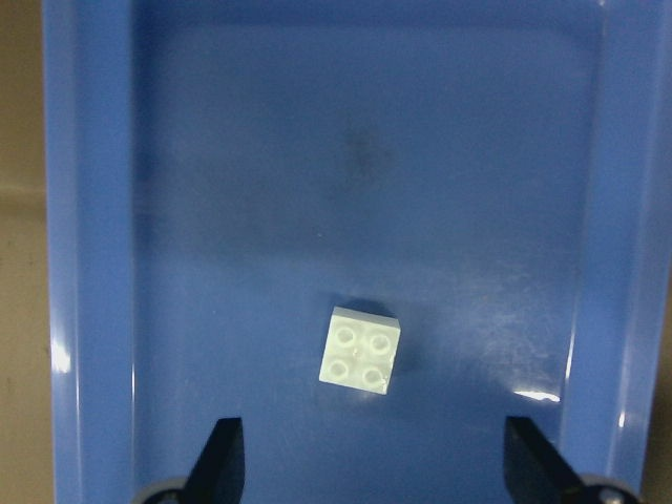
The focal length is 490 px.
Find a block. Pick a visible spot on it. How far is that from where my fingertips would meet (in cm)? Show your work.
Where the fingertips would meet: at (376, 428), depth: about 16.0 cm
Block: at (362, 340), depth: about 22.5 cm
Forward = object depth - fingertip depth = 22.5 - 16.0 = 6.5 cm
Right of the fingertips: about -0.1 cm
Down from the fingertips: about -1.7 cm
Straight-line distance = sqrt(forward^2 + right^2 + down^2) = sqrt(6.5^2 + (-0.1)^2 + (-1.7)^2) = 6.7 cm
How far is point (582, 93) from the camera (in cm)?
22.5
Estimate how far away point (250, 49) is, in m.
0.231
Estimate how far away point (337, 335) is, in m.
0.226
